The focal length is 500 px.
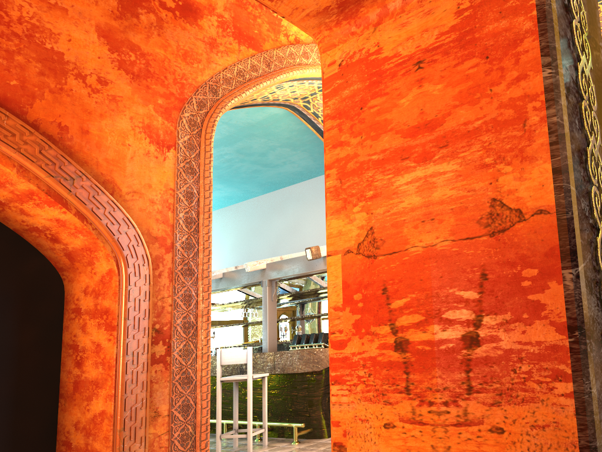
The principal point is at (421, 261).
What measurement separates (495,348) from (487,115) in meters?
0.86

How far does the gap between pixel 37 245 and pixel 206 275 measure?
1.22 m

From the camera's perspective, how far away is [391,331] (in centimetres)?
202

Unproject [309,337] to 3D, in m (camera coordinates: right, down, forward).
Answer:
(-1.58, 1.08, 7.15)

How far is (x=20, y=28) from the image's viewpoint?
10.5 ft

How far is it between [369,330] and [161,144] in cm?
283

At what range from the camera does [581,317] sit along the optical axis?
5.32 ft

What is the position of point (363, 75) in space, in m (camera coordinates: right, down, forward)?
(-0.27, -0.84, 2.24)

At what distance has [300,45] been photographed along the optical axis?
523cm

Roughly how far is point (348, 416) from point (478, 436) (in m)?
0.61

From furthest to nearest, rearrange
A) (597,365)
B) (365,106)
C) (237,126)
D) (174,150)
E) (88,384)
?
(237,126) > (174,150) > (88,384) > (365,106) > (597,365)

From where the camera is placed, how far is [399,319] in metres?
2.00

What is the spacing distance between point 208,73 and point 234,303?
634cm

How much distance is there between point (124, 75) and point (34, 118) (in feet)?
2.44

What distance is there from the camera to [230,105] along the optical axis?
438 centimetres

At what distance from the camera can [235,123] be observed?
23.1 ft

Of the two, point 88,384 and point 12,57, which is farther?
point 88,384

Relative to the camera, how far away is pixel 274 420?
732 centimetres

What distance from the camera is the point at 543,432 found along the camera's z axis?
163cm

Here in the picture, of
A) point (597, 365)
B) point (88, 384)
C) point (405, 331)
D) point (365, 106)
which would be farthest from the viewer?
point (88, 384)

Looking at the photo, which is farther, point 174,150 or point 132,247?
point 174,150

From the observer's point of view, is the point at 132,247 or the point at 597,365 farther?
the point at 132,247

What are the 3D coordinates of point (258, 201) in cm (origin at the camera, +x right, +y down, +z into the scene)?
(-340, -125, 1038)
